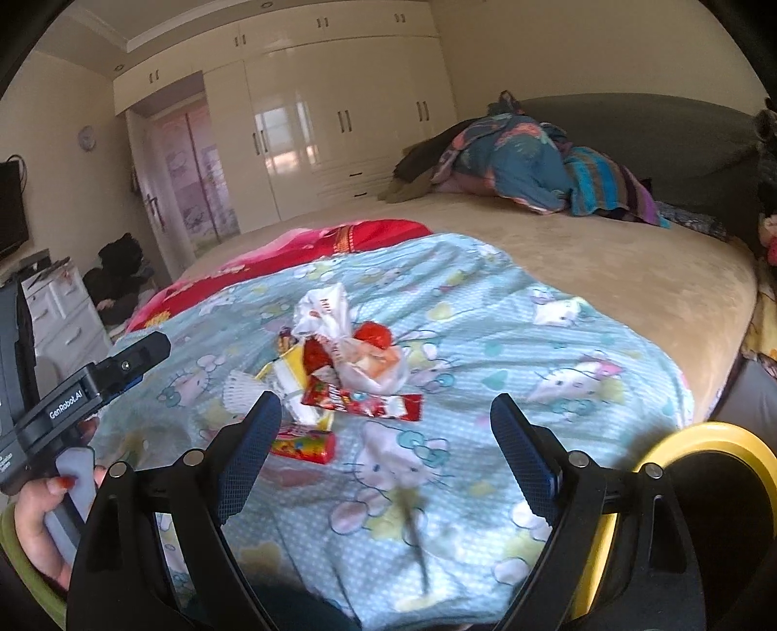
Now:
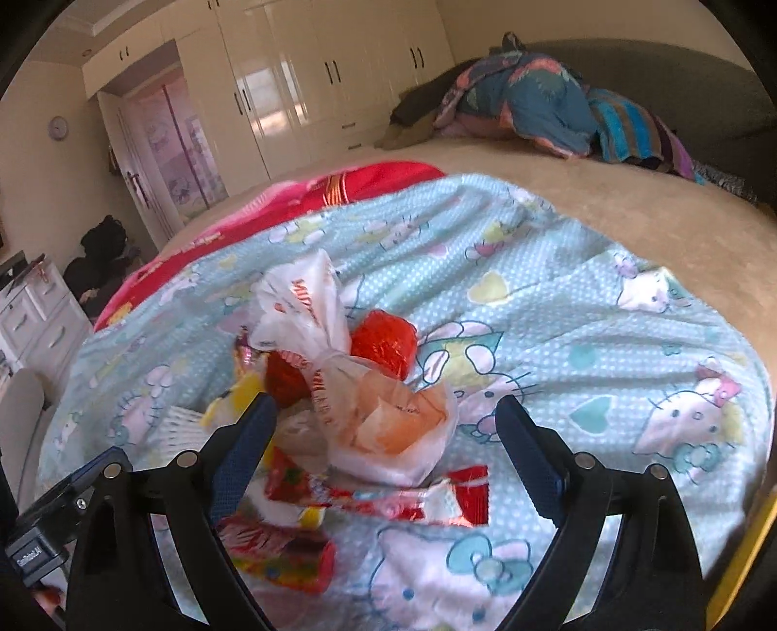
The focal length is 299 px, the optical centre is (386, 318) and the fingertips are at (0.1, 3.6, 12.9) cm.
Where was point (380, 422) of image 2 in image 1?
[365, 363]
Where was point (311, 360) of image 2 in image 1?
[332, 339]
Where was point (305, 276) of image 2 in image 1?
[329, 297]
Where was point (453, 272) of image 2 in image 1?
[421, 302]
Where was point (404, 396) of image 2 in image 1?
[379, 352]
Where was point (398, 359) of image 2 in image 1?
[380, 345]
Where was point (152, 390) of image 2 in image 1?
[206, 368]
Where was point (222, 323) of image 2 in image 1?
[264, 326]
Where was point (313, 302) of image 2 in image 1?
[333, 311]
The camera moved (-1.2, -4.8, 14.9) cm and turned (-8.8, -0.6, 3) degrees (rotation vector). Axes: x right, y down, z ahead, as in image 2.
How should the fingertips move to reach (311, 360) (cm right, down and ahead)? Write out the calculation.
Same point in image 1: (332, 339)
Lens distortion: small
Without the rotation = (332, 339) rotated by (8.8, 0.6, -3) degrees = (335, 296)
Disparity in y = 296 − 360 = -64 px
Pixels from centre = 296 − 318 = -22 px
Depth = (focal length × move down − pixels from centre × move ahead) / disparity = (299 × (-4.8) − (-22) × 14.9) / (-64) = (-1435.2 − (-327.8)) / (-64) = -1107.4 / (-64) = 17.3 cm
Right of the camera ≈ -4.5 cm
Down from the camera ≈ 2.5 cm
From the fingertips = (right, down, depth) − fingertips = (-4.5, 2.5, 17.3) − (0.1, 3.6, 12.9) = (-4.6, -1.1, 4.4) cm
Is that point where the fingertips would close? no
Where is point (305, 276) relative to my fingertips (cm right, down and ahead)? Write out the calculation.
Same point in image 1: (329, 297)
Lens distortion: small
Without the rotation = (329, 297) rotated by (8.8, 0.6, -3) degrees = (329, 253)
Disparity in x = 329 − 305 = 24 px
Pixels from centre = 329 − 386 = -57 px
Depth = (focal length × move right − pixels from centre × move ahead) / disparity = (299 × (-1.2) − (-57) × 14.9) / 24 = (-358.8 − (-849.3)) / 24 = 490.5 / 24 = 20.4 cm
Right of the camera ≈ -5.7 cm
Down from the camera ≈ -3.0 cm
From the fingertips = (right, down, depth) − fingertips = (-5.7, -3.0, 20.4) − (0.1, 3.6, 12.9) = (-5.8, -6.6, 7.5) cm
Is that point where the fingertips would close? no
